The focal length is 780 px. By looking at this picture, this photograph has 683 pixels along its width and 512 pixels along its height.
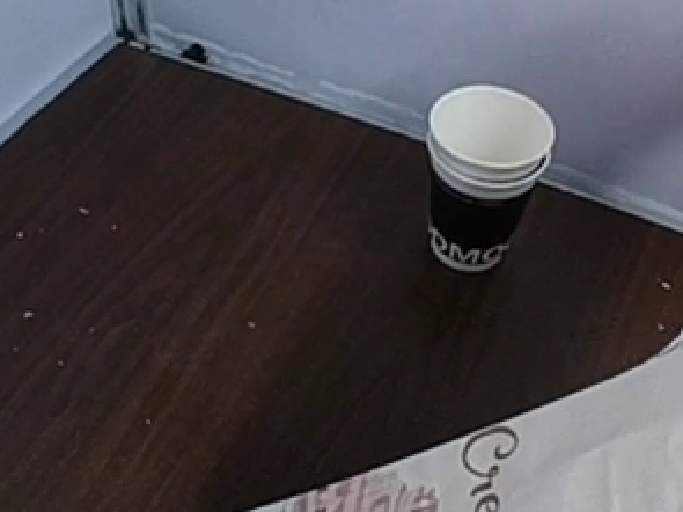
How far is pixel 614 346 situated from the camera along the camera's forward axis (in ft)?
1.851

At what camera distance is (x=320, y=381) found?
54.2cm

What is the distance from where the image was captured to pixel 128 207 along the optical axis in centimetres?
64.3

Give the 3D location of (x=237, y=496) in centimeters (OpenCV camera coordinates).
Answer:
(-6.6, 15.5, 48.2)

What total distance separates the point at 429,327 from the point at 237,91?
323mm

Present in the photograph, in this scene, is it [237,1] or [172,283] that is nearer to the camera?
[172,283]

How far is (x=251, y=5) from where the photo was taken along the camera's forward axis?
0.765m

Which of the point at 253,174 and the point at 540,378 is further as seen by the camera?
the point at 253,174

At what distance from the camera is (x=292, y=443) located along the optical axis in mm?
509

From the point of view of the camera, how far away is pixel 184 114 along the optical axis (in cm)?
72.3

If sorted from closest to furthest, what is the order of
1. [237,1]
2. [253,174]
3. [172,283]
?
1. [172,283]
2. [253,174]
3. [237,1]

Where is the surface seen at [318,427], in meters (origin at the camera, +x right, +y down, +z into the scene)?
(-0.015, 0.116, 0.518)

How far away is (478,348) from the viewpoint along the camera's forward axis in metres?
0.564

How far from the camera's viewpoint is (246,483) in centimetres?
48.9

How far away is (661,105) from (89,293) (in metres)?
0.506

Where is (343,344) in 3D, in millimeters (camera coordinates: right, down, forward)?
(2, 64, 563)

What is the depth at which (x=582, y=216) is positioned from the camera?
650 millimetres

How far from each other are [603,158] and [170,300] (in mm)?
415

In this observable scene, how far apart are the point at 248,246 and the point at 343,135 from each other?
156mm

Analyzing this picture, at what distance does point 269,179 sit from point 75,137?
195mm

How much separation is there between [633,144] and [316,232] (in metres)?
0.305

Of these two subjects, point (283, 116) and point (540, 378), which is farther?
point (283, 116)

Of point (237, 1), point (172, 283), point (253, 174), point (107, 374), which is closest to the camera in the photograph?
point (107, 374)
